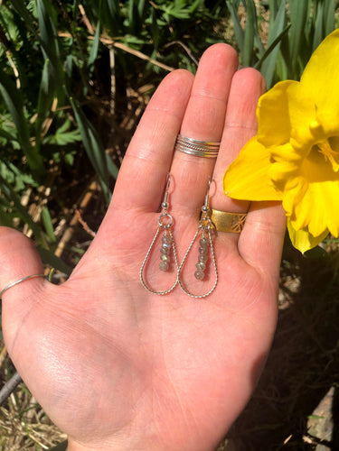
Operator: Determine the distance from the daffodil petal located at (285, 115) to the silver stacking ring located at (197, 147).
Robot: 5.5 centimetres
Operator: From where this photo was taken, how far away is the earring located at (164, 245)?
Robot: 29.6 centimetres
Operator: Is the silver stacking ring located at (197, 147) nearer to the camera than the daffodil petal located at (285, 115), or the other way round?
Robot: the daffodil petal
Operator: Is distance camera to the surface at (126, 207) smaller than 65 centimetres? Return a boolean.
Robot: true
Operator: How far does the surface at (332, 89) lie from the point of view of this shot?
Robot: 26.3 centimetres
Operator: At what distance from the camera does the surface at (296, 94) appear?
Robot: 26.1 centimetres
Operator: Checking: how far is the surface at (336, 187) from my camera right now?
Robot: 28.0 centimetres
